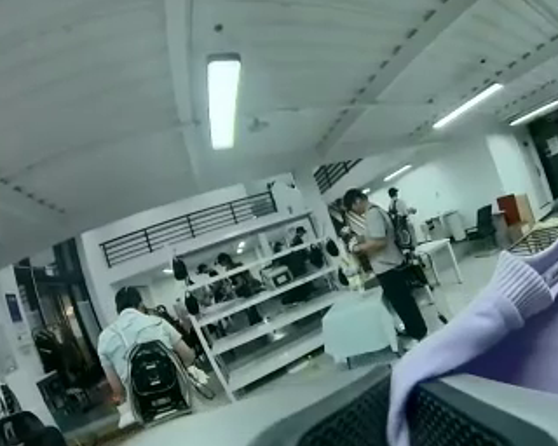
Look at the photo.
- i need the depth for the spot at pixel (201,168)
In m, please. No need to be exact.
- 3.7 m.
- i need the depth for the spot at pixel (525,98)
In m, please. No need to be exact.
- 3.4 m.
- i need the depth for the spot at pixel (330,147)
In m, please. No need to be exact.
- 3.9 m.
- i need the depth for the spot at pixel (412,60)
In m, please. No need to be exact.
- 2.0 m.
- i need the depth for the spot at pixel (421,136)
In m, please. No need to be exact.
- 4.5 m.
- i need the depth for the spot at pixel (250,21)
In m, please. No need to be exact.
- 1.6 m.
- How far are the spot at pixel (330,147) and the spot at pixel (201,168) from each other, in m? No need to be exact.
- 1.8 m.
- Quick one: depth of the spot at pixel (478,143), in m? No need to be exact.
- 4.1 m.
